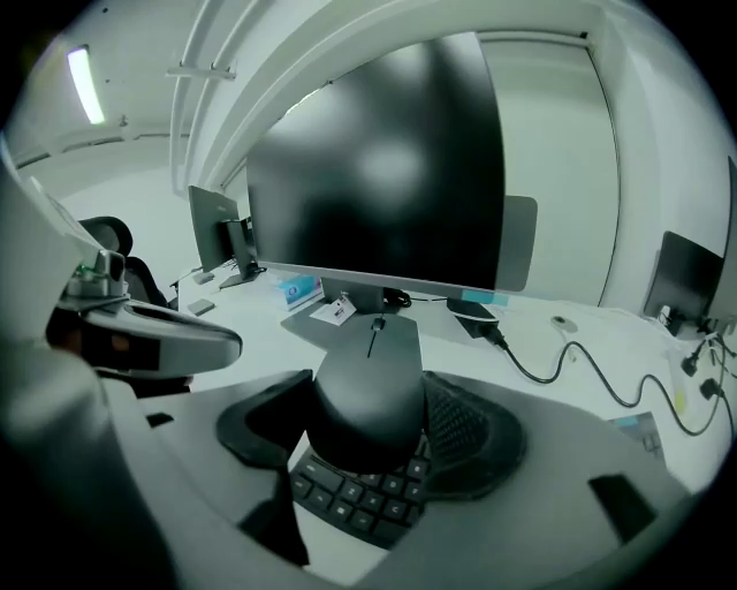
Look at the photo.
Operator: Camera distance of the spot at pixel (223, 280)?
Robot: 0.783 m
Operator: checking depth order, the spot at pixel (518, 288) or the dark mouse located at (366, 387) nearer the camera?
Robot: The dark mouse located at (366, 387)
Operator: Okay, the spot at pixel (348, 362) versus the spot at pixel (255, 220): which one's closer to the camera?
Robot: The spot at pixel (348, 362)
Operator: How far away does the spot at pixel (260, 373) sit from the point where this was shot?
Robot: 0.242 m
Operator: I need to know which is nearer the camera, the spot at pixel (289, 325) or the spot at pixel (297, 175).
Robot: The spot at pixel (297, 175)
Operator: Judging from the image, how far is the dark mouse located at (366, 387) from the spot at pixel (255, 220)?
Robot: 0.479 m
